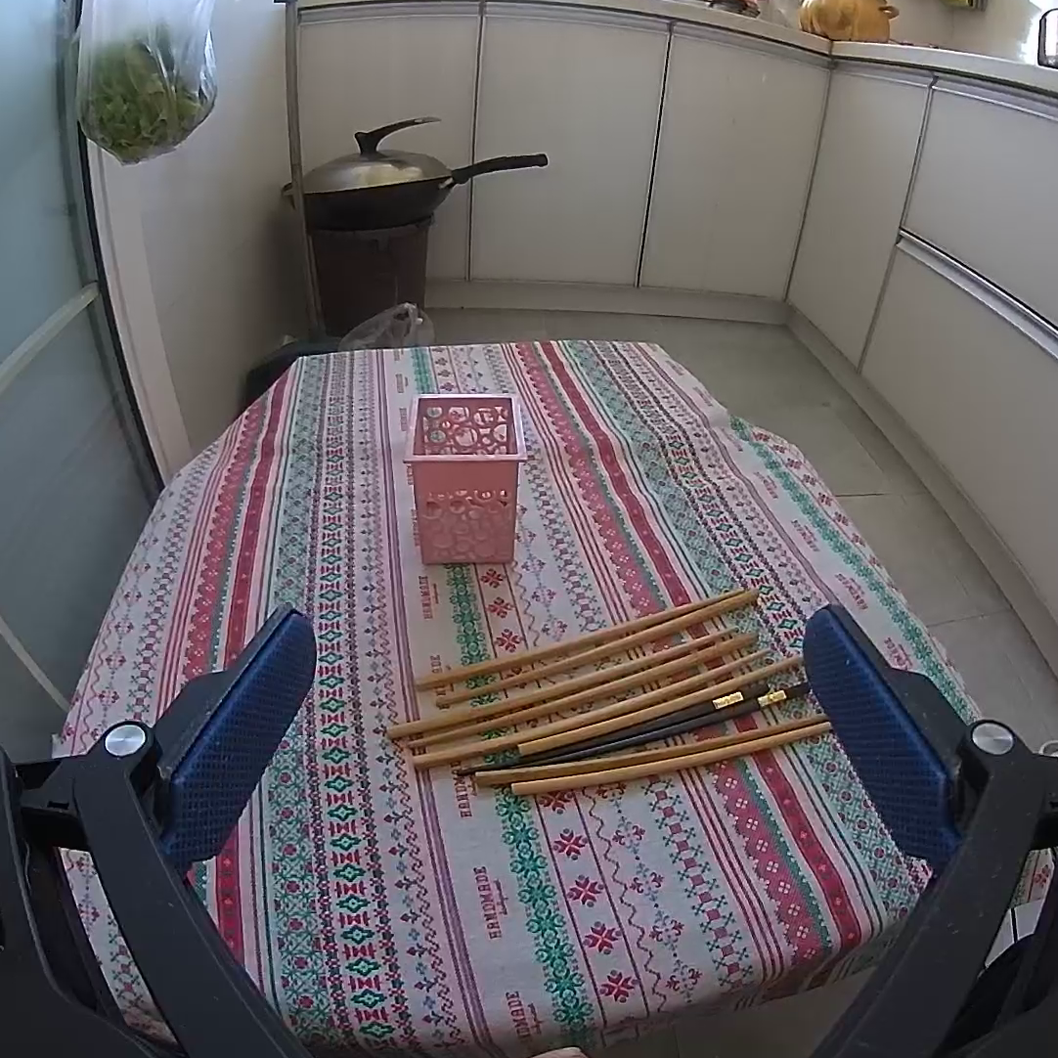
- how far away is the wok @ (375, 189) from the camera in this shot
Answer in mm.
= 917
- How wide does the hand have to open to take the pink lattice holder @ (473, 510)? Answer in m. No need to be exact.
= 0.07
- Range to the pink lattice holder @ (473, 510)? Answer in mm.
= 401
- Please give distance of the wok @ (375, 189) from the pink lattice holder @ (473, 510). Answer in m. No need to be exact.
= 0.75
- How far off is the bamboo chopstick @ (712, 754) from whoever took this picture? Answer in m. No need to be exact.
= 0.31
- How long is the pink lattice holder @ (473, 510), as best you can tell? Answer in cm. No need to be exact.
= 12
